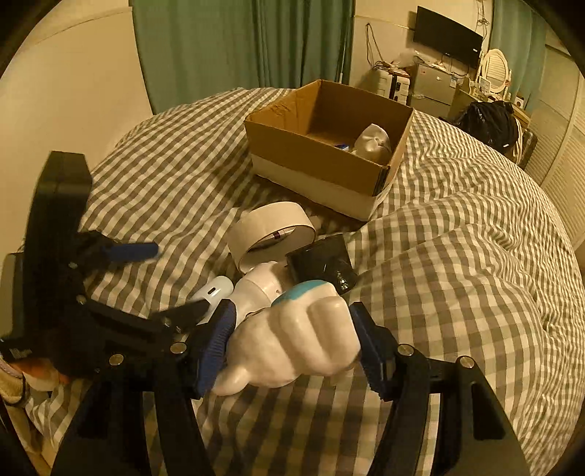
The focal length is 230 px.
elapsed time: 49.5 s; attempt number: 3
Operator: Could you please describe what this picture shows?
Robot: A black gripper is held over a bed with several white objects and an open cardboard box on it, in a room with curtains and a wall-mounted screen.
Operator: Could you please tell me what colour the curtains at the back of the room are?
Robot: The curtains are green.
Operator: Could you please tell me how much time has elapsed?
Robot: 49.5 s
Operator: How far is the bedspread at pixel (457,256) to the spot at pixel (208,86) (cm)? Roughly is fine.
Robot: 156 centimeters.
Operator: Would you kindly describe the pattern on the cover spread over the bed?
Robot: The cover has a pattern of narrow dark and light stripes.
